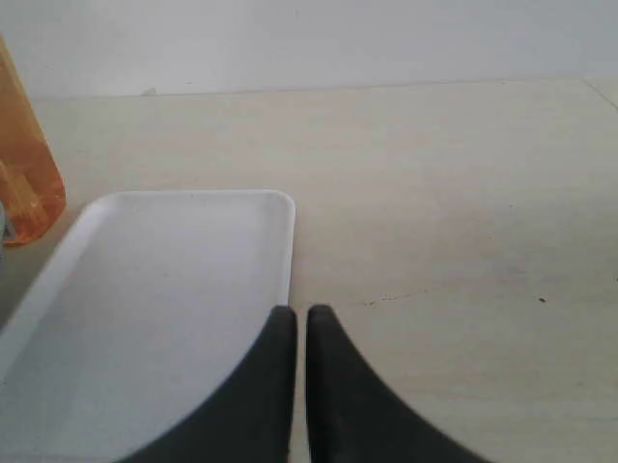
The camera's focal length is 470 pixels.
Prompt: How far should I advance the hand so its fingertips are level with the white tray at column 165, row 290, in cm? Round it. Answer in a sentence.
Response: The remaining forward travel before the fingers are even with the white tray at column 165, row 290 is 22 cm.

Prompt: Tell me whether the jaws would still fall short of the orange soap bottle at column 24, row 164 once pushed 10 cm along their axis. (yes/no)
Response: yes

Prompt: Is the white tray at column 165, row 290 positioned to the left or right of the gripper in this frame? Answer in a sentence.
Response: Aligning the TCP with the white tray at column 165, row 290 requires a shift to the left.

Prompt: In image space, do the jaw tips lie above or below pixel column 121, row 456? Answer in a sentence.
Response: In the picture, the jaw tips are above pixel column 121, row 456.

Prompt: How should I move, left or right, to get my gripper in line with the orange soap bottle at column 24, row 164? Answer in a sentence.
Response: The orange soap bottle at column 24, row 164 is positioned to the gripper's left.

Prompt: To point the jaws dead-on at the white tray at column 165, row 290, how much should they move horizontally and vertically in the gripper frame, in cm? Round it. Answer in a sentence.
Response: The alignment correction needed for the white tray at column 165, row 290 in gripper coordinates is 10 cm to the left and 11 cm down.

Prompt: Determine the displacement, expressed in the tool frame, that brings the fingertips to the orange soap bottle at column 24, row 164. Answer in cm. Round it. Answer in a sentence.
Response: The fingertips will meet the orange soap bottle at column 24, row 164 after a gripper-frame move of 23 cm to the left, 3 cm down and 29 cm forward.

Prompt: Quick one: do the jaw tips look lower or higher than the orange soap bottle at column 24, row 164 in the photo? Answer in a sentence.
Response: The jaw tips are lower in the photo.

